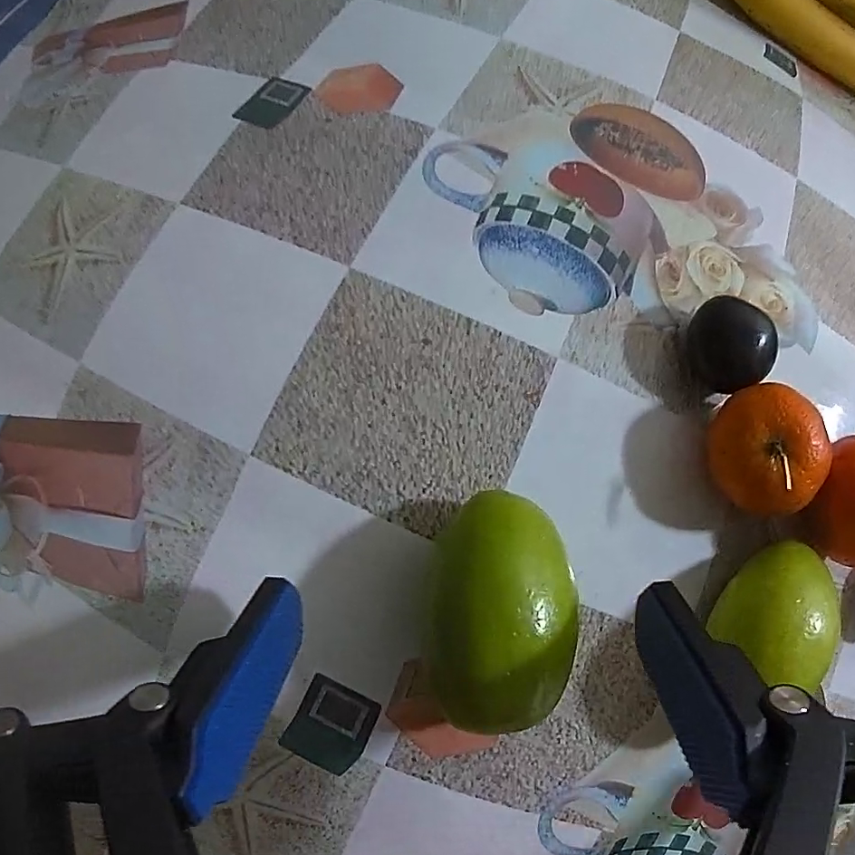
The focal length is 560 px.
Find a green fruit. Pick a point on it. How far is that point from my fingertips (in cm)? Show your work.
Where the fingertips would meet: at (462, 581), depth ≈ 13.1 cm
Green fruit: at (504, 611), depth ≈ 11.0 cm
Forward = object depth - fingertip depth = 11.0 - 13.1 = -2.1 cm
Right of the fingertips ≈ 0.9 cm
Down from the fingertips ≈ 0.1 cm
Straight-line distance = √(forward² + right² + down²) = √((-2.1)² + 0.9² + 0.1²) = 2.3 cm
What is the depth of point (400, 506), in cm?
14.4
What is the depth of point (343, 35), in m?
0.175
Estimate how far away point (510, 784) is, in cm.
13.1
